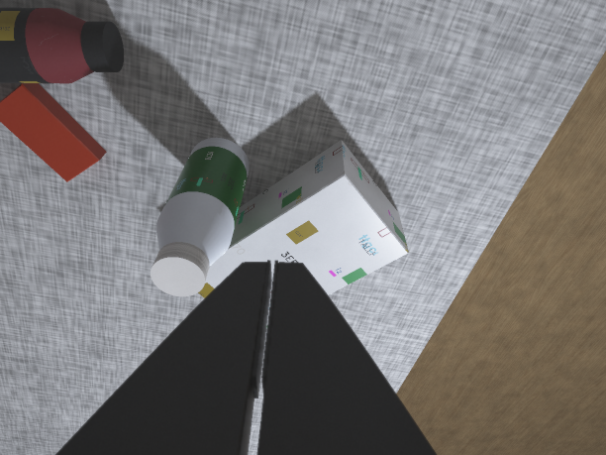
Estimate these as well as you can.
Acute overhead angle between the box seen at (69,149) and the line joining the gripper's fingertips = 57°
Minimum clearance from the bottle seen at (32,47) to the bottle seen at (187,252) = 0.072 m
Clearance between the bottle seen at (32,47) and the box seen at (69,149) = 0.005 m
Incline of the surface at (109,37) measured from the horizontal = 90°
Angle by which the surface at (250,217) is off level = 90°
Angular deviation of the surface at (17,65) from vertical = 75°
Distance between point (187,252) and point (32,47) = 0.153 m
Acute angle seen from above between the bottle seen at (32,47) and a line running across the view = 1°
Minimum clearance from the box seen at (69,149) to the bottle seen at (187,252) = 0.064 m
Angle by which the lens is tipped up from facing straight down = 37°
